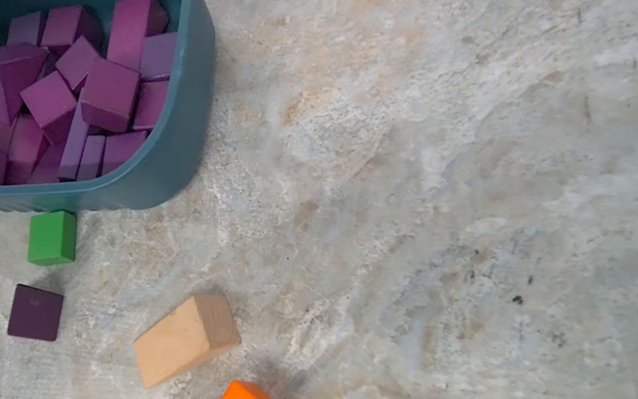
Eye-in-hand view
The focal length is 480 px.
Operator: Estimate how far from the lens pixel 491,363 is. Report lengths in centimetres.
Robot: 25.0
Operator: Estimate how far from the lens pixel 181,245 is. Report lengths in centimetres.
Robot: 29.9
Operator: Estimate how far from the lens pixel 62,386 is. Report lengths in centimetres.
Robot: 28.3
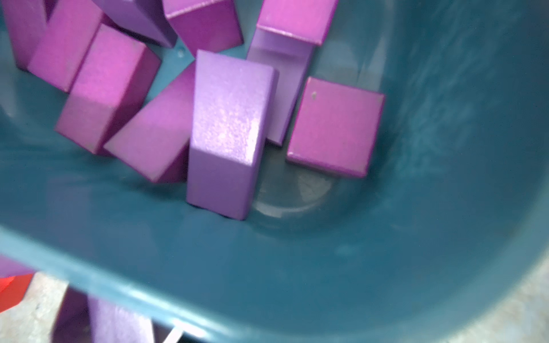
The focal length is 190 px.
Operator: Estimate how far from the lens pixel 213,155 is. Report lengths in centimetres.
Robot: 8.6
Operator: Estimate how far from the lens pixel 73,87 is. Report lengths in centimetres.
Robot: 10.7
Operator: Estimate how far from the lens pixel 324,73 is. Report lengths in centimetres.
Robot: 9.7
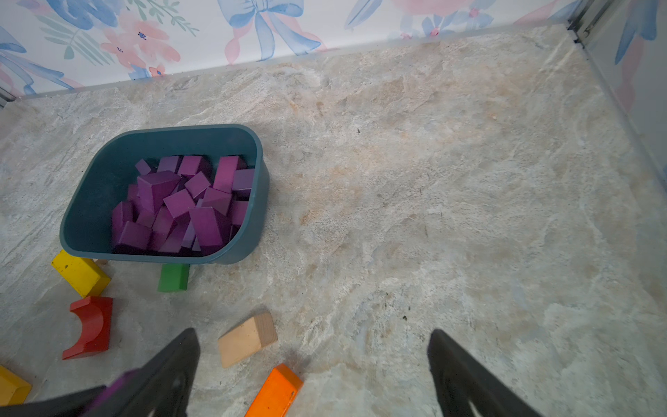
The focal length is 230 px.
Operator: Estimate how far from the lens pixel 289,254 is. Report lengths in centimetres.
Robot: 29.7
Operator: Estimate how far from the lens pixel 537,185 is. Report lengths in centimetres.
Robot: 28.6
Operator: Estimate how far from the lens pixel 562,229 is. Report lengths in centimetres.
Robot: 26.3
